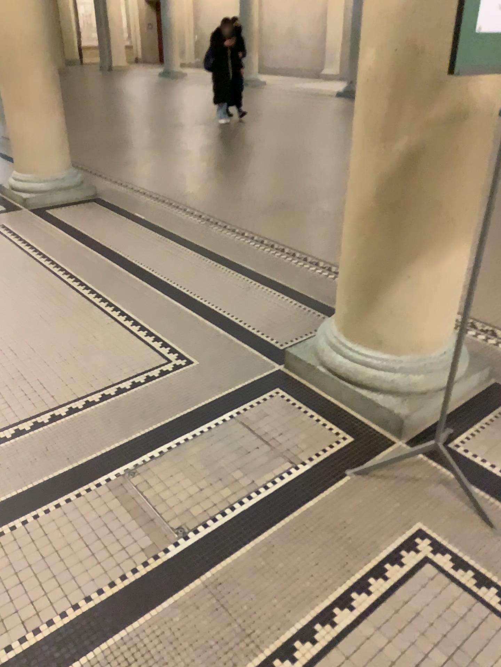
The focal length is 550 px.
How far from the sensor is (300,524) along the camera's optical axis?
6.29ft

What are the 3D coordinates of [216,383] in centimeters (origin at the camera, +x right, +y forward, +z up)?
(-16, 268, -28)

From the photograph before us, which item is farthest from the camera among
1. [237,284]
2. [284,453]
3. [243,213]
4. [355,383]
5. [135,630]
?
[243,213]

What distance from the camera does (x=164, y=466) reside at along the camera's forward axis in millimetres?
2180

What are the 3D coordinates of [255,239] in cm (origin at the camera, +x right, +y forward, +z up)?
(5, 448, 70)

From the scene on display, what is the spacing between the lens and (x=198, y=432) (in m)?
2.36

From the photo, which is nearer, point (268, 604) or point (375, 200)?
point (268, 604)

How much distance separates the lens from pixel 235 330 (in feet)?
10.3

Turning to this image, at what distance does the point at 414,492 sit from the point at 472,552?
0.29 meters

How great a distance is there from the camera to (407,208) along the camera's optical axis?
2.11 m

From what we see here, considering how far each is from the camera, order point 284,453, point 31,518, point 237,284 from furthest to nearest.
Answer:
point 237,284, point 284,453, point 31,518

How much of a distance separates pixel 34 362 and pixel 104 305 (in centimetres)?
70

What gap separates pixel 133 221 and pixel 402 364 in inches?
127

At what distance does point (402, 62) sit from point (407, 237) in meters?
0.62

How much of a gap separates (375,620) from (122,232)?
3.76m

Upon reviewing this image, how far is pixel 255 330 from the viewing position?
124 inches

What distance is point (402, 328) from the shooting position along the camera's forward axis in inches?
92.1

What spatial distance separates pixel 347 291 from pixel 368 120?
74 centimetres

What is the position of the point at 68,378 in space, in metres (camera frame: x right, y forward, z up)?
(-0.90, 2.72, -0.25)

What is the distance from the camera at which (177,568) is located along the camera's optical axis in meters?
1.76

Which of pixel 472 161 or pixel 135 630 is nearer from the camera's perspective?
pixel 135 630

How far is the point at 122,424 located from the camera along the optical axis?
7.90 ft
